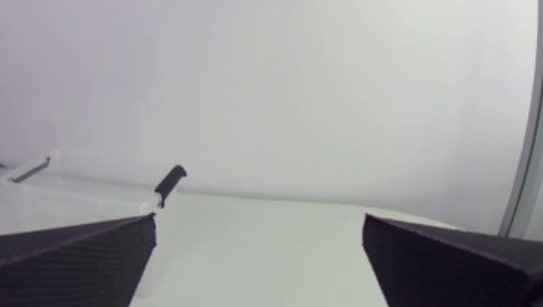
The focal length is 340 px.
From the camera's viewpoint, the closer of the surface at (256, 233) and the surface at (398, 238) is the surface at (398, 238).
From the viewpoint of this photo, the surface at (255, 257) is 606 millimeters away.
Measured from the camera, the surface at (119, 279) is 75 millimeters away.
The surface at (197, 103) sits 793 millimeters from the camera.
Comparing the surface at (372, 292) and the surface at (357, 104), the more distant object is the surface at (357, 104).
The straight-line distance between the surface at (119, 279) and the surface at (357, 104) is 764 millimeters.
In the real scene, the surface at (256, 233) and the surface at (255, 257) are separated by 89 millimeters, point to point.
